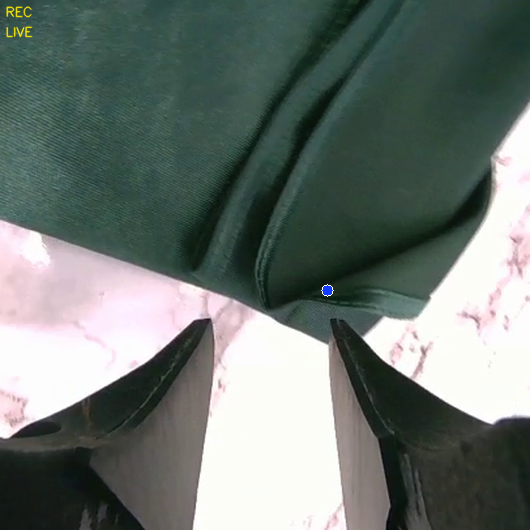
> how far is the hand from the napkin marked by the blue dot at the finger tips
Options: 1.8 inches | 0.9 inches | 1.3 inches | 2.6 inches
1.8 inches
